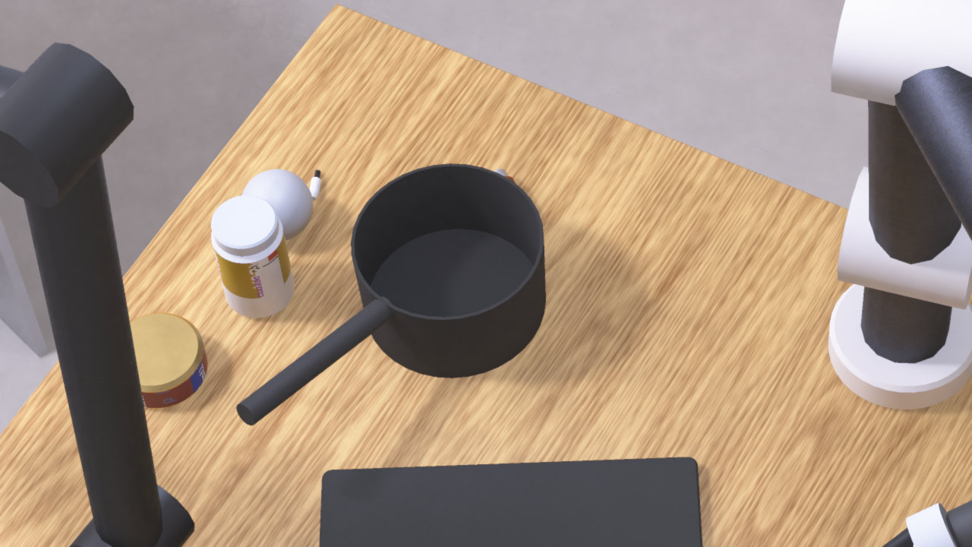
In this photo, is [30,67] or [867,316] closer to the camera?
[30,67]

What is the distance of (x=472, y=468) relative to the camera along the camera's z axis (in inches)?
90.01

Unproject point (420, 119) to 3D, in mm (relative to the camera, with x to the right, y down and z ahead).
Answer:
(-63, -147, 2530)

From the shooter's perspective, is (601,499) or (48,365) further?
(48,365)

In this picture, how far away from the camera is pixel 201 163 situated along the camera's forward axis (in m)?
3.58

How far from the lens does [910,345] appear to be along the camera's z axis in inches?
89.38

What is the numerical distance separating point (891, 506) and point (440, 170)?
49.9cm

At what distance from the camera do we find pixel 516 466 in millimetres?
2285

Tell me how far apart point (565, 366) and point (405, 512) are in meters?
0.20

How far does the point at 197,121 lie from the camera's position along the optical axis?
3625 millimetres

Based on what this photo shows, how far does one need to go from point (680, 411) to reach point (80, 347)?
0.70m

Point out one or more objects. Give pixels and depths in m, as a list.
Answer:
- plug [315, 184]: 2.480 m
- can [168, 358]: 2.345 m

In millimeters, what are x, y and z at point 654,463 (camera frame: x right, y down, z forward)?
(145, 163, 2277)

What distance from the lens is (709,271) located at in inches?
94.70

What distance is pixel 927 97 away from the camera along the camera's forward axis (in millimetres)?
1846

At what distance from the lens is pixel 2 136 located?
156.5 cm

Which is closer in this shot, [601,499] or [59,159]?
[59,159]

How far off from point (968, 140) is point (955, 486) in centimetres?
51.6
